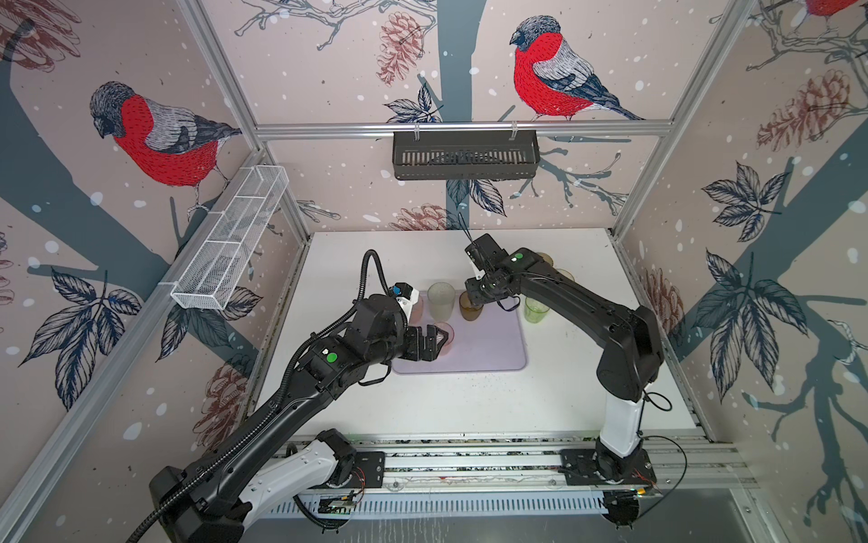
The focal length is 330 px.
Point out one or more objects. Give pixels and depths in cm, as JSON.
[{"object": "aluminium frame top rail", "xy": [261, 126], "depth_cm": 93.7}, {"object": "black hanging wire basket", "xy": [415, 157], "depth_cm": 94.7}, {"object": "white wire mesh shelf", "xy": [208, 280], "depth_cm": 71.0}]
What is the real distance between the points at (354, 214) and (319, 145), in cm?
27.7
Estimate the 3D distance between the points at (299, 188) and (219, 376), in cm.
61.5
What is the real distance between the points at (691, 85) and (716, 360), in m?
0.703
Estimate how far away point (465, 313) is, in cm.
97.9
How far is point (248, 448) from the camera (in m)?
0.417
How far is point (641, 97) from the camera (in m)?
0.890
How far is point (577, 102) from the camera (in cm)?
90.9
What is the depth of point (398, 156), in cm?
94.6
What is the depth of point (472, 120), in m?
0.960
